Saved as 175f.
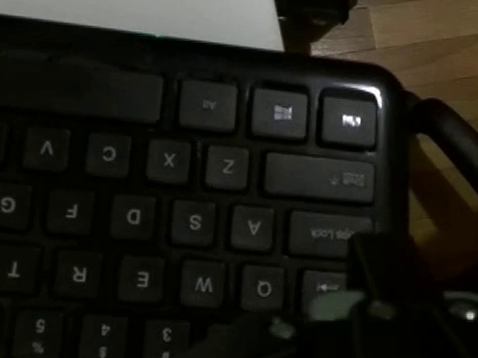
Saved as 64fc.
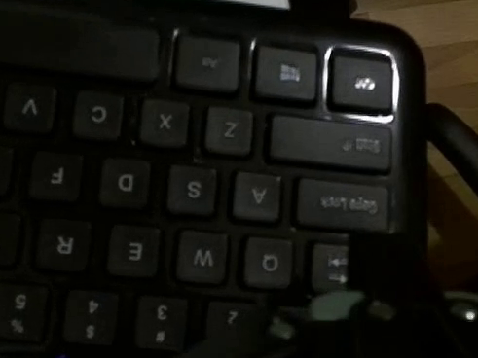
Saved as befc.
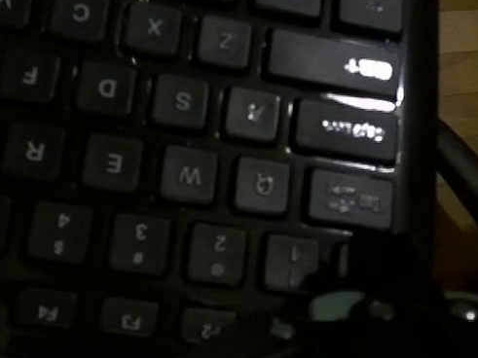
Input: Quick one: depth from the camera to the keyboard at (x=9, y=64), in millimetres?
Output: about 179 mm
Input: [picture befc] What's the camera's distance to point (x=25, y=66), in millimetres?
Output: about 180 mm
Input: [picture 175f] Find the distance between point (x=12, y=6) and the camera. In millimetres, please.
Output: about 246 mm
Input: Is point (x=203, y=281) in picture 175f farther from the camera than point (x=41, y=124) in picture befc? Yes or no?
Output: yes
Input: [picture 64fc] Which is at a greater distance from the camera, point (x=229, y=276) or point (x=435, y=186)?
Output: point (x=435, y=186)
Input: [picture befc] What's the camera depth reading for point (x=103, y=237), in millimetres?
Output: about 174 mm
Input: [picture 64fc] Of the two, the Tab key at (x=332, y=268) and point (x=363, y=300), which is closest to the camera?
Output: point (x=363, y=300)
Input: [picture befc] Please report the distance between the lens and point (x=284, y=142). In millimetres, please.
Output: about 190 mm
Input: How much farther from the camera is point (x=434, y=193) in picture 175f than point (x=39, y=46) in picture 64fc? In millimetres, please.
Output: 821 mm
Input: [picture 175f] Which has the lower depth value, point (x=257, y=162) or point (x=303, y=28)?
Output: point (x=257, y=162)
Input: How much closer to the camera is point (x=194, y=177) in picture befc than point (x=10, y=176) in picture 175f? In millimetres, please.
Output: 42 mm
